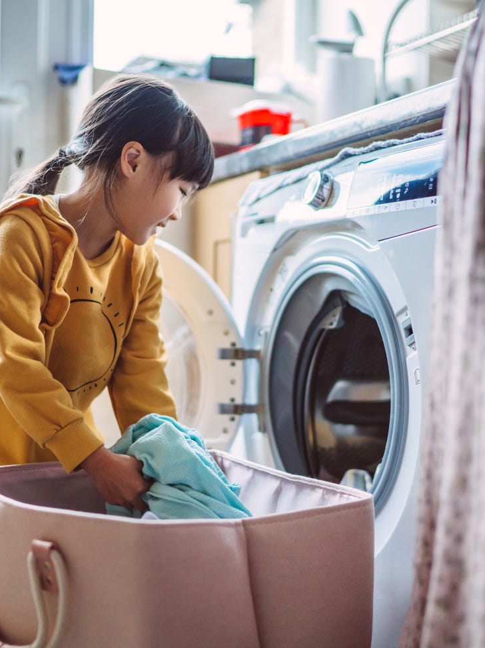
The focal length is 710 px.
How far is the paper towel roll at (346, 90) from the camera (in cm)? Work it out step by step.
Opposite edges: (325, 50), (325, 121)
Real span ~ 17.5 cm
Apparent span = 121 - 50 = 71 px
Depth = focal length * real span / apparent span = 710 * 17.5 / 71 = 175.0 cm
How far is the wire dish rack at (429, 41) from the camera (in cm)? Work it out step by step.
Opposite edges: (387, 55), (475, 18)
Real span ~ 21.5 cm
Apparent span = sqrt((475 - 387)**2 + (55 - 18)**2) = 95 px
Depth = focal length * real span / apparent span = 710 * 21.5 / 95 = 160.7 cm
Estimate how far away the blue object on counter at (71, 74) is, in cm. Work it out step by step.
Opposite edges: (53, 67), (86, 67)
Real span ~ 8.7 cm
Apparent span = 86 - 53 = 33 px
Depth = focal length * real span / apparent span = 710 * 8.7 / 33 = 187.2 cm
